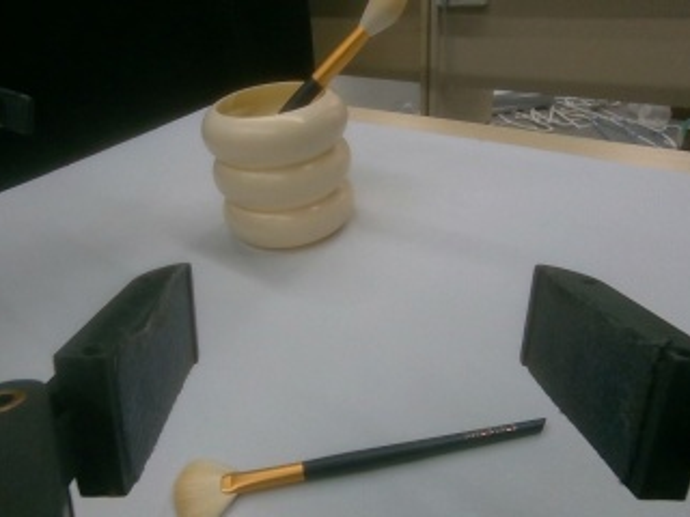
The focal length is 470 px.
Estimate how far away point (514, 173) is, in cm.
40.1
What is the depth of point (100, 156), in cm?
55.4
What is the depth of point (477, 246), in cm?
32.4
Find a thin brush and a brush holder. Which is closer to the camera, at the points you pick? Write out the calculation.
Thin brush: pixel (210, 483), depth ≈ 19.7 cm
Brush holder: pixel (281, 151), depth ≈ 29.8 cm
Comparison: 19.7 < 29.8
Closer: thin brush
